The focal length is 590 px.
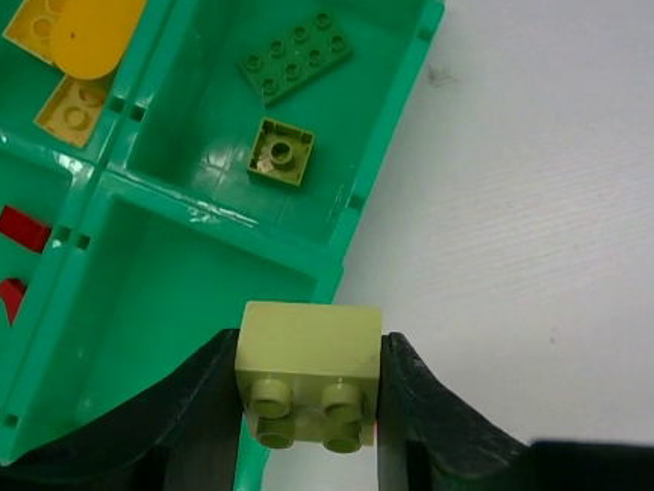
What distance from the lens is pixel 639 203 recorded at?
373 mm

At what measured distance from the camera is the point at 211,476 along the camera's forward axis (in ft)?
0.346

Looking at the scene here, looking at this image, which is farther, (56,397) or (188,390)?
(56,397)

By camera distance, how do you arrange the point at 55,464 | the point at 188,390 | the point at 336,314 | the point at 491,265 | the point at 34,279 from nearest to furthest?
the point at 55,464
the point at 188,390
the point at 336,314
the point at 34,279
the point at 491,265

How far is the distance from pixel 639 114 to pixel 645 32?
0.053 metres

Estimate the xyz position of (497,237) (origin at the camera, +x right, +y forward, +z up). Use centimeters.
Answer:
(10.5, 36.6, 0.5)

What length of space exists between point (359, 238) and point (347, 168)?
4.2 cm

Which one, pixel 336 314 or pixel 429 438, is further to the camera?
pixel 336 314

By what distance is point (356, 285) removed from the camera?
14.11 inches

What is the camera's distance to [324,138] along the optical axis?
0.359 metres

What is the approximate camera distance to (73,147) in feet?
0.886

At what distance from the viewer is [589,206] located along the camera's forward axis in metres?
0.371

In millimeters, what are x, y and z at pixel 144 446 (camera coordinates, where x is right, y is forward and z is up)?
(-24, 77, -27)

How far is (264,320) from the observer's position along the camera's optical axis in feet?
0.429

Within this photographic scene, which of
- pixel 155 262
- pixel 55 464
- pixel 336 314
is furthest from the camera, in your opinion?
pixel 155 262

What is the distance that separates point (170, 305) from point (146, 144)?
0.331ft

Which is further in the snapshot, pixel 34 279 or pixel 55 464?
pixel 34 279

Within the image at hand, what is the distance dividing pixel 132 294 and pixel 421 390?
0.272m

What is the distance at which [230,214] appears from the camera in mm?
274

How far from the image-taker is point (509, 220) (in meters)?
0.367

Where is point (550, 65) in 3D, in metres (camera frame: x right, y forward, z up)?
(0.140, 0.376, 0.112)

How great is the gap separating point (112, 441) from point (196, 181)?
284mm

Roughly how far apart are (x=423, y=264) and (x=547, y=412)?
0.395ft
